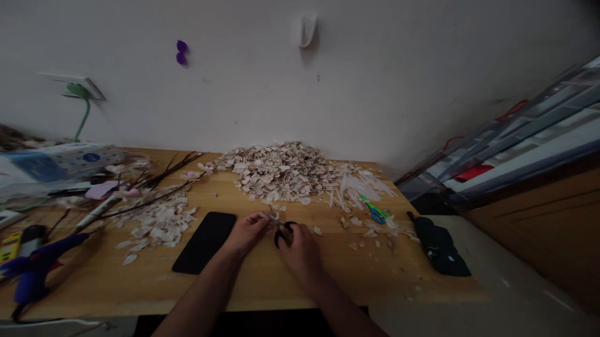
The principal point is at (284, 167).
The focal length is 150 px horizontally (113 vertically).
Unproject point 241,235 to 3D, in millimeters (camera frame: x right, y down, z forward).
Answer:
(-90, 188, 311)

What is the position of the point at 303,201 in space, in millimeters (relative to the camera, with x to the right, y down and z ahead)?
(63, 145, 484)

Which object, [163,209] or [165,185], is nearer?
[163,209]

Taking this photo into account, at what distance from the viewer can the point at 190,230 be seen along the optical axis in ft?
1.242

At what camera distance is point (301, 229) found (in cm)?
35.7

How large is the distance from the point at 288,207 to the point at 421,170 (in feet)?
2.269

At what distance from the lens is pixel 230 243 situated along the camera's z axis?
303 millimetres

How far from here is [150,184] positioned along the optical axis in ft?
1.581

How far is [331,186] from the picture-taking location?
544 millimetres

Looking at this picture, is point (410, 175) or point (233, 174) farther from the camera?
point (410, 175)

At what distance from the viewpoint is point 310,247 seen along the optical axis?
321 mm

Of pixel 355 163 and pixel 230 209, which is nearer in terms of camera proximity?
pixel 230 209

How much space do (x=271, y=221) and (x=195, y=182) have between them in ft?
1.107

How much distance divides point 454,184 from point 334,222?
203.3cm

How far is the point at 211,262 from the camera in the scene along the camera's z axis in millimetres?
283

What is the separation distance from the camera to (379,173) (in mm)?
660

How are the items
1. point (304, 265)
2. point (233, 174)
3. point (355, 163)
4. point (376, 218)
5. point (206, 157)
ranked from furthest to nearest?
1. point (355, 163)
2. point (206, 157)
3. point (233, 174)
4. point (376, 218)
5. point (304, 265)

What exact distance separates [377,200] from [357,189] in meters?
0.076

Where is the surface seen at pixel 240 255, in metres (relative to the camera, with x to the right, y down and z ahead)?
(-0.092, 0.242, 0.310)

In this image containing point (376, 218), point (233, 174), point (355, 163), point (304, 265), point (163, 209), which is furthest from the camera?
point (355, 163)

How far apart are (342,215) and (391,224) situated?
0.480 feet

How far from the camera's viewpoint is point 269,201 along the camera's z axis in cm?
47.3

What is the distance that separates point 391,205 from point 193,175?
26.79 inches
